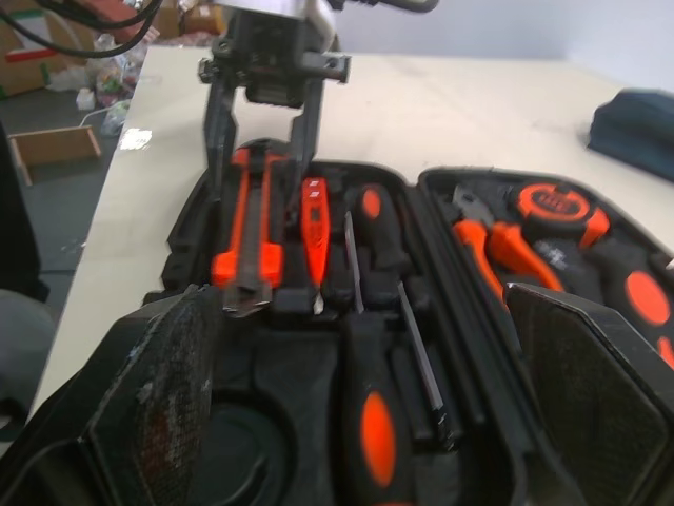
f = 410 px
Now determine: point (419, 432) or point (571, 231), which is farther from the camera?
Point (571, 231)
What's nearer the camera in this picture, point (395, 298) or point (153, 88)?
Point (395, 298)
How far away from the viewer does point (236, 371) sit?
0.168 m
Point (596, 271) is how far from the camera?
0.232 m
So how far away from us is point (147, 362) in this picture?
0.061 m
